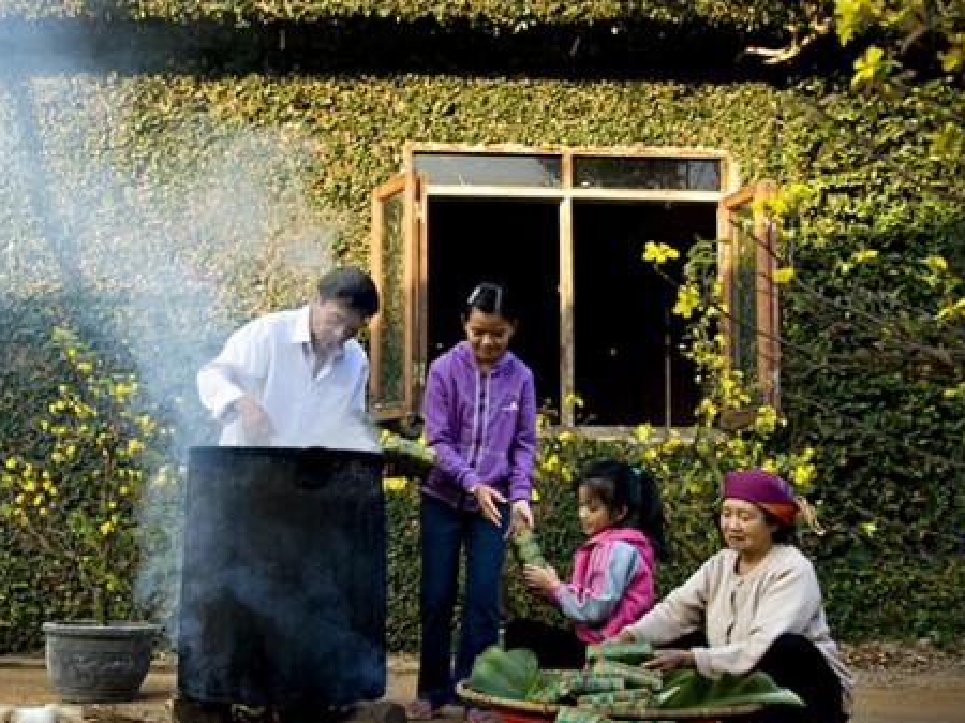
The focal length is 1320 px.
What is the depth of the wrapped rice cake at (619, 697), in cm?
351.8
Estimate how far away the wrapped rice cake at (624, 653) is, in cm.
388.3
